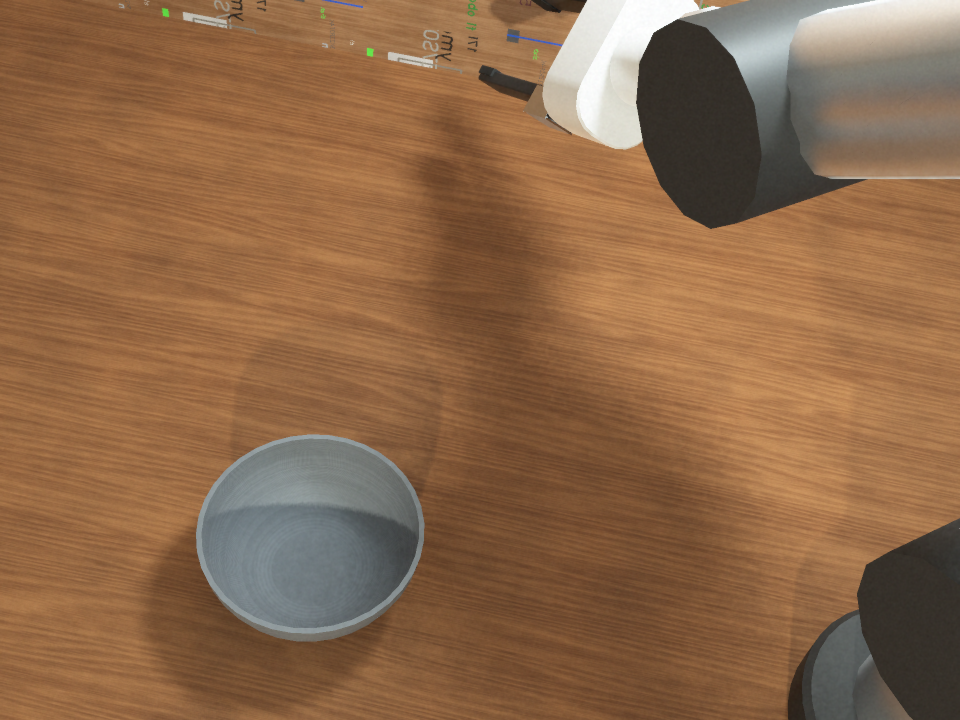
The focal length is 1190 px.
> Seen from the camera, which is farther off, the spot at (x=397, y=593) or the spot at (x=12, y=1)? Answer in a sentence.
Between the spot at (x=397, y=593) and the spot at (x=12, y=1), the one lying at greater depth is the spot at (x=12, y=1).
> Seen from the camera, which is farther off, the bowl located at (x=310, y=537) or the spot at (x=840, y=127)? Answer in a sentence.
Between the bowl located at (x=310, y=537) and the spot at (x=840, y=127), the one lying at greater depth is the bowl located at (x=310, y=537).
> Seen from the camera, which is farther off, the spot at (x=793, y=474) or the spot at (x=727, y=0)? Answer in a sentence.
Between the spot at (x=793, y=474) and the spot at (x=727, y=0), the one lying at greater depth is the spot at (x=727, y=0).
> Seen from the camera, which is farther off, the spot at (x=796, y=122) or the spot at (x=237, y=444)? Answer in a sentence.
Between the spot at (x=796, y=122) and the spot at (x=237, y=444), the one lying at greater depth is the spot at (x=237, y=444).
